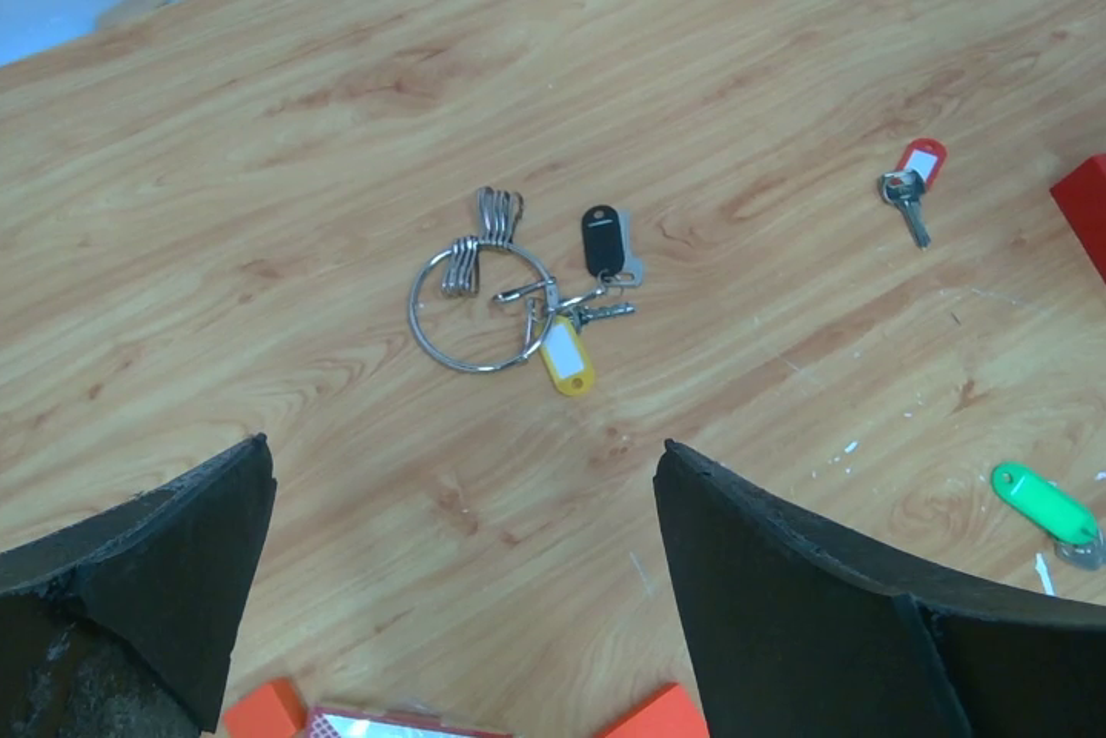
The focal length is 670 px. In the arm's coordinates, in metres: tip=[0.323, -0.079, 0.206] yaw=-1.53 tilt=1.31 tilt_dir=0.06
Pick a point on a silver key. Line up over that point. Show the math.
Silver key: at (904, 183)
Going straight down, the gripper lands at: (485, 570)
Offset right in the picture ≈ 0.255 m
Offset up in the picture ≈ 0.227 m
Picture right, in the arm's axes = (cos(yaw), sin(yaw)) = (cos(-1.53), sin(-1.53)) = (0.041, -0.999)
Picture up, in the arm's axes = (-sin(yaw), cos(yaw)) = (0.999, 0.041)
Move = offset right · picture right + offset up · picture up = 0.255 · (0.041, -0.999) + 0.227 · (0.999, 0.041) = (0.237, -0.245) m
Goal = tip + move = (0.323, -0.079) + (0.237, -0.245) = (0.560, -0.324) m
Length of the move = √(0.237² + (-0.245)²) = 0.341 m
Already lined up (within 0.02 m)? 0.341 ≥ 0.02, so no
